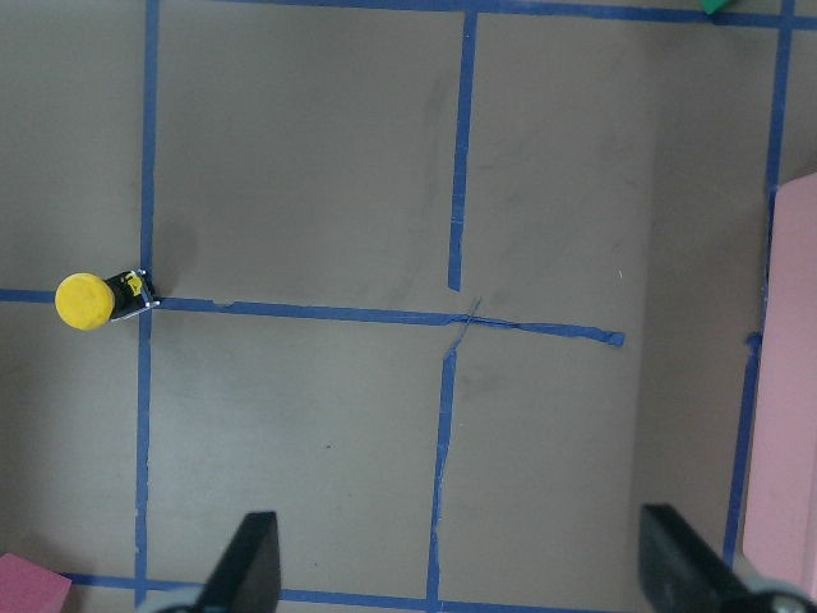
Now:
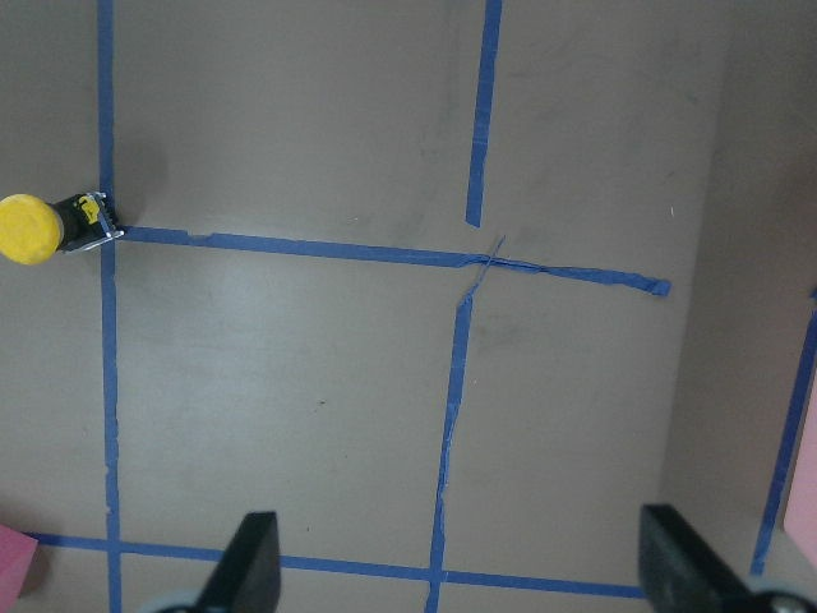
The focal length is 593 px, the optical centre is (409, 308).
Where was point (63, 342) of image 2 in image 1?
[103, 398]
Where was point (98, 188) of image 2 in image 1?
[139, 266]
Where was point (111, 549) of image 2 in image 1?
[138, 587]
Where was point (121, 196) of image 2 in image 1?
[158, 272]
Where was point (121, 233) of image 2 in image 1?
[158, 303]
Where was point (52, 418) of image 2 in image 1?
[91, 466]
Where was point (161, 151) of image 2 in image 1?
[193, 235]
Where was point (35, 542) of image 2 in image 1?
[69, 582]
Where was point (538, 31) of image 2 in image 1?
[500, 133]
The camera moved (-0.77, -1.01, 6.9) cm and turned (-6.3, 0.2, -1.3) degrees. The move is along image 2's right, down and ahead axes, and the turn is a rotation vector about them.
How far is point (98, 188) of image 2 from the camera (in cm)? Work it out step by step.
Same point in image 1: (139, 266)
Lens distortion: small
Corrected for the turn = (139, 266) rotated by (6.3, -0.2, 1.3) degrees = (134, 193)
Parallax in x = 134 - 98 = 36 px
Pixels from centre = 134 - 409 = -275 px
Depth = (focal length · move right - pixels from centre · move ahead) / parallax = (593 · (-0.77) - (-275) · 6.9) / 36 = (-456.61 - (-1897.5)) / 36 = 1440.89 / 36 = 40.0 cm
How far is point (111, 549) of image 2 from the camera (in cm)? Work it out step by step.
Same point in image 1: (138, 587)
Lens distortion: small
Corrected for the turn = (138, 587) rotated by (6.3, -0.2, 1.3) degrees = (142, 505)
Parallax in y = 505 - 549 = -44 px
Pixels from centre = 505 - 308 = 197 px
Depth = (focal length · move down - pixels from centre · move ahead) / parallax = (593 · (-1.01) - 197 · 6.9) / (-44) = (-598.93 - 1359.3) / (-44) = -1958.23 / (-44) = 44.5 cm
